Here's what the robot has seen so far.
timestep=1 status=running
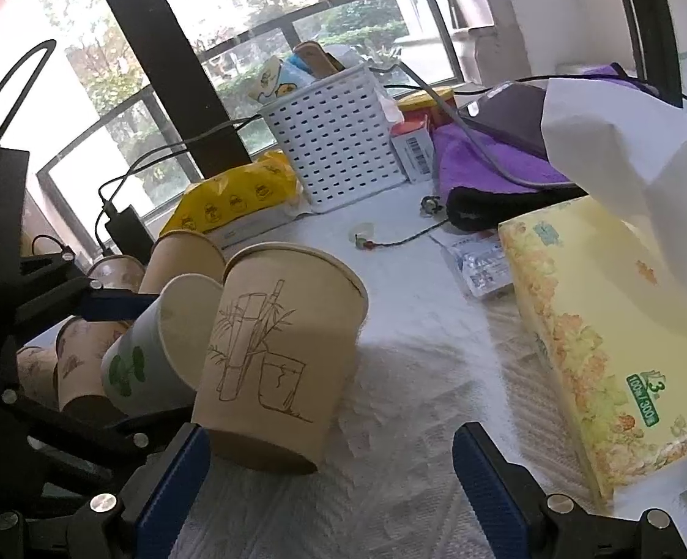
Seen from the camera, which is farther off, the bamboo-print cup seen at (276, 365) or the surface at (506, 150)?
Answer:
surface at (506, 150)
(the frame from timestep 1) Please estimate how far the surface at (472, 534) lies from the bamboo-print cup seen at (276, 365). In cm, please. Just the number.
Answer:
9.1
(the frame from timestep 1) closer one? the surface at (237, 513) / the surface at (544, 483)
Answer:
surface at (544, 483)
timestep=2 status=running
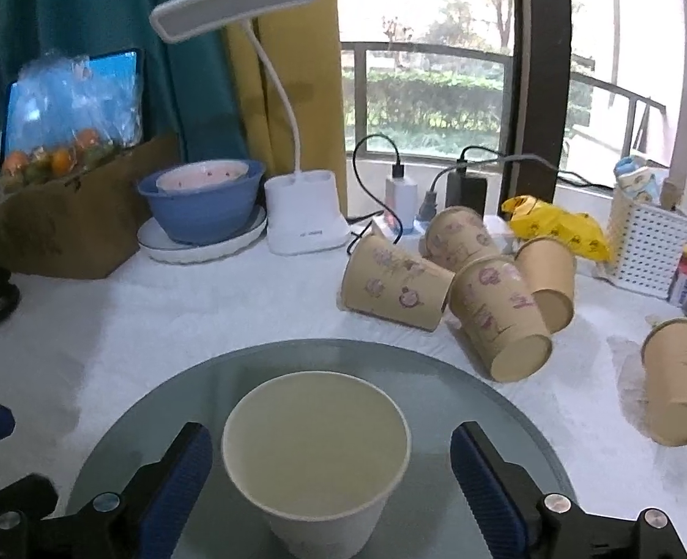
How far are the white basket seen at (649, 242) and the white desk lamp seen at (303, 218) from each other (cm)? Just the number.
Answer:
43.2
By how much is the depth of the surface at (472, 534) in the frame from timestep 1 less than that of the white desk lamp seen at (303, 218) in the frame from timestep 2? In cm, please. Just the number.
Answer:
36.2
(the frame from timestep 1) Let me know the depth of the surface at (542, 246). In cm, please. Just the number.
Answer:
12.6
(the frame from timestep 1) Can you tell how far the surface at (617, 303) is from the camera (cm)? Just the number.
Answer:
9.0
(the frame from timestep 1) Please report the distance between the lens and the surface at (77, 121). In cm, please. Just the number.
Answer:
152.1
